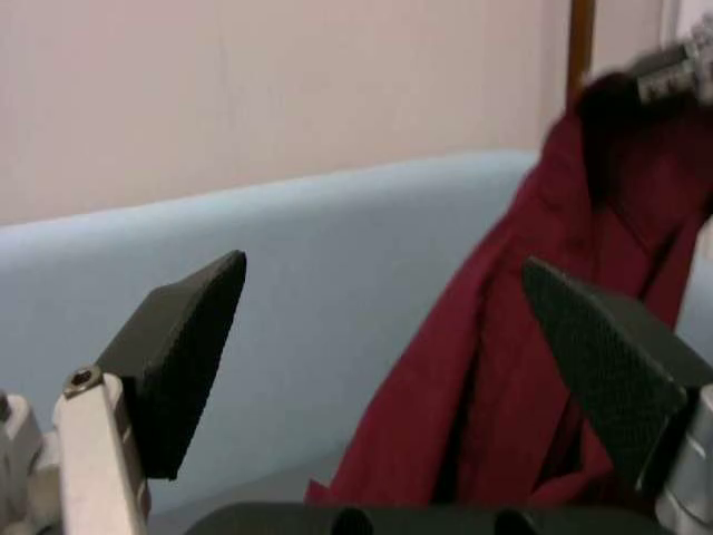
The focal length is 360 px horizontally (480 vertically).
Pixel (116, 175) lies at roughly 25.6in from the camera.
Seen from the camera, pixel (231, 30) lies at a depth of 25.9in.
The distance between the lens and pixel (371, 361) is 26.9in.
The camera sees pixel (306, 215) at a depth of 24.5in.
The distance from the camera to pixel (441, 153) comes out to 32.6in.
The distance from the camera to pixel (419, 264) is 27.2in.
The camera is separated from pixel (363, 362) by 26.7in.
